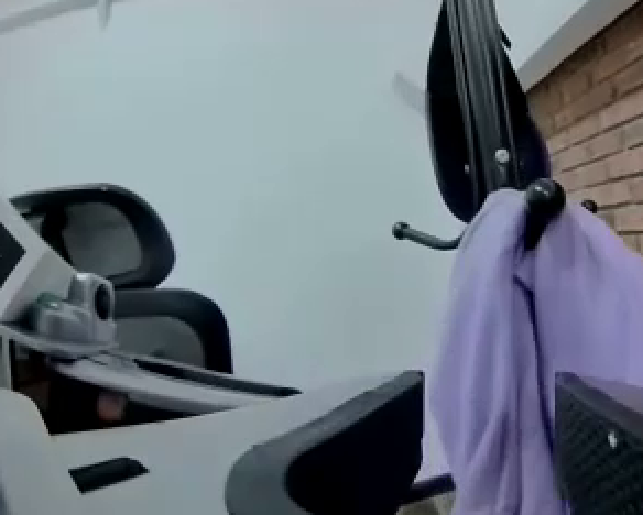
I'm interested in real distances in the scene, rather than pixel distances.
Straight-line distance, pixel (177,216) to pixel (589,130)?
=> ~1282 mm
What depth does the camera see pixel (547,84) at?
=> ~665 mm
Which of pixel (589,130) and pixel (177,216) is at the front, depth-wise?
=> pixel (589,130)
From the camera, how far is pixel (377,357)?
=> ~1169 mm
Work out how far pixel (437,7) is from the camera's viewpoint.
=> ~1069 mm
